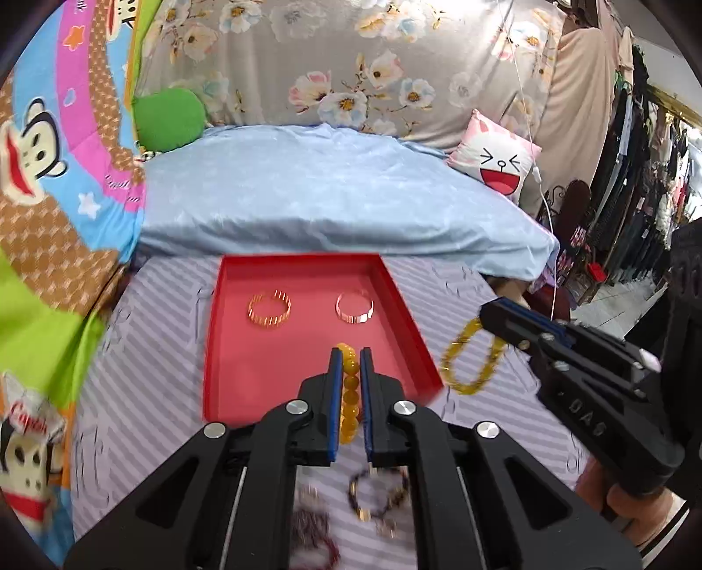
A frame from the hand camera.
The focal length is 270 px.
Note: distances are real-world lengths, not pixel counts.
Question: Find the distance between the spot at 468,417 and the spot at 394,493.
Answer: 5.3 inches

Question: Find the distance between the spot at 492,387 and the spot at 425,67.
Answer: 49.3 inches

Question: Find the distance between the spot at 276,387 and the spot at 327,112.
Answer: 45.7 inches

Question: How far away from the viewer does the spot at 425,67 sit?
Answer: 34.5 inches

